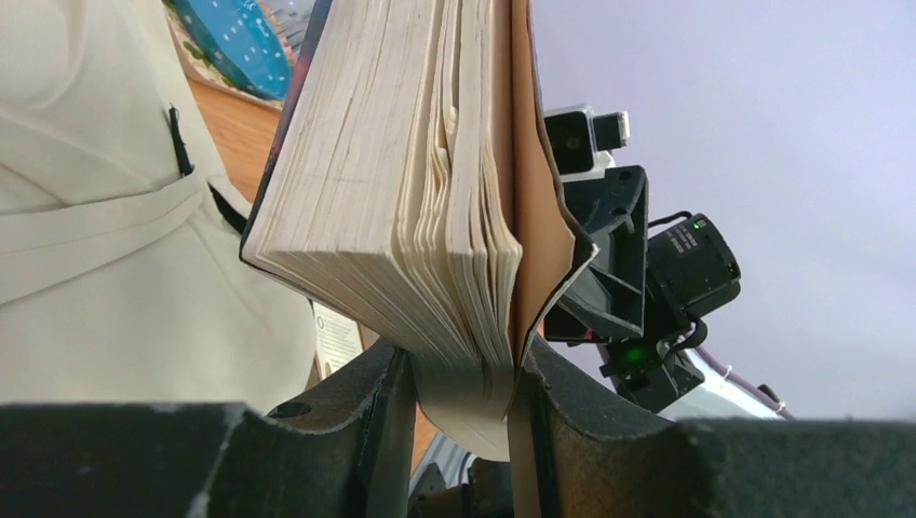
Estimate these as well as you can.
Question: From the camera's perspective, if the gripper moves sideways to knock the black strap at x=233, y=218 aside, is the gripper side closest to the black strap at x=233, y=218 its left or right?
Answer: Left

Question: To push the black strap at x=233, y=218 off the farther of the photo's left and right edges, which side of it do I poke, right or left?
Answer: Left

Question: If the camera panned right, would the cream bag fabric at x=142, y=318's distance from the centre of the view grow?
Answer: Yes

